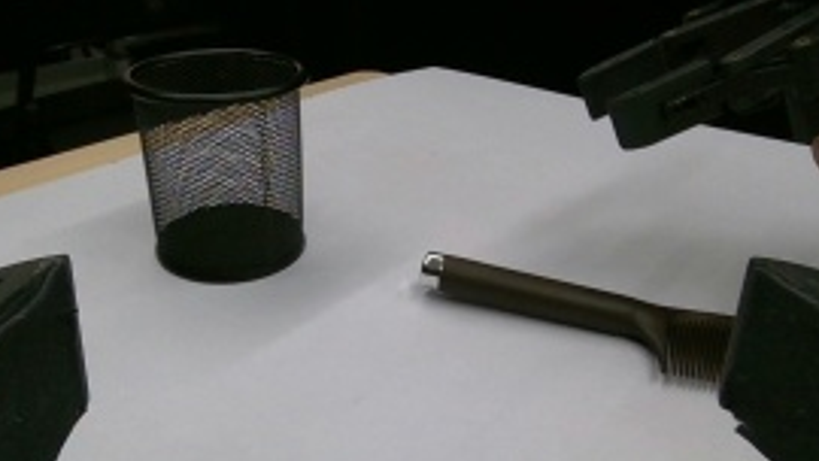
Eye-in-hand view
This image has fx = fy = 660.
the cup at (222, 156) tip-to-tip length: 4.9in
